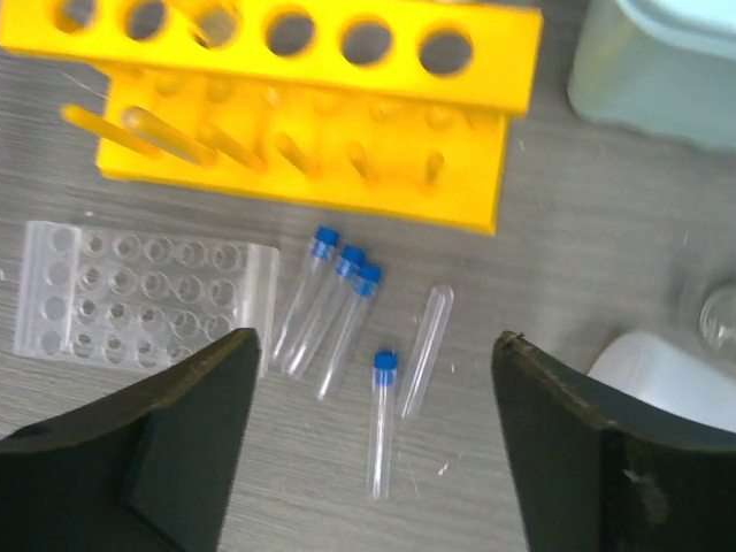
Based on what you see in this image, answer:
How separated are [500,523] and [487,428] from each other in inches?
2.13

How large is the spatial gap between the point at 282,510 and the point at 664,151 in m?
0.297

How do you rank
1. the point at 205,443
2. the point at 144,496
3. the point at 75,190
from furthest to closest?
the point at 75,190, the point at 205,443, the point at 144,496

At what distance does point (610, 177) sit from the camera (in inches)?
10.69

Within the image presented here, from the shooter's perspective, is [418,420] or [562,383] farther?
[418,420]

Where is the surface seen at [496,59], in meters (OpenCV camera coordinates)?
(0.050, -0.084, 0.191)

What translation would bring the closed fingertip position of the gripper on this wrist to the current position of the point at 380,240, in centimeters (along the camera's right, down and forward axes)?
(0.6, -4.0, 13.7)

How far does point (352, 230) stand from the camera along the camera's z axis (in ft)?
0.947

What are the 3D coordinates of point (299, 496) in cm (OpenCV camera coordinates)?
(-4.0, 12.8, 28.9)

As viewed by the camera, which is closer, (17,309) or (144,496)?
(144,496)

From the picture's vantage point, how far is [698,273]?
0.265 meters

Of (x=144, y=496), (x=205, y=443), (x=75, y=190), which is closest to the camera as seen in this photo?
(x=144, y=496)

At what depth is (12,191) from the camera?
31.6 cm

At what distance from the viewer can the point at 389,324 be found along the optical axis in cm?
28.5

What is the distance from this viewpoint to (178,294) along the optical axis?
294mm

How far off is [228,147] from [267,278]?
0.077 m

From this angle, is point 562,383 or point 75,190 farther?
point 75,190

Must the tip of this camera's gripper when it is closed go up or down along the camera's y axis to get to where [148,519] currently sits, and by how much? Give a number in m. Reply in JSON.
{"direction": "down", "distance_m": 0.021}

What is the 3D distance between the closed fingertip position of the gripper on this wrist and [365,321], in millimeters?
137

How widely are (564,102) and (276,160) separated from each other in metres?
0.165

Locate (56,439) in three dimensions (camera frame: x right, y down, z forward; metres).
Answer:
(-0.043, 0.023, 0.070)

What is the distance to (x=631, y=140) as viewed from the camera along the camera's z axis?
10.64 inches

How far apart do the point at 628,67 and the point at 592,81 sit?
0.033 meters

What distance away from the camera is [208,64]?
206 millimetres

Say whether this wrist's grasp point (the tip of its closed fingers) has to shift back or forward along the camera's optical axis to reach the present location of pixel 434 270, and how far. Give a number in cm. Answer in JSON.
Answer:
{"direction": "forward", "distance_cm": 13.3}

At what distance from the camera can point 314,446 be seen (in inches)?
11.35

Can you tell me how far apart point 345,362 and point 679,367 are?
0.167 m
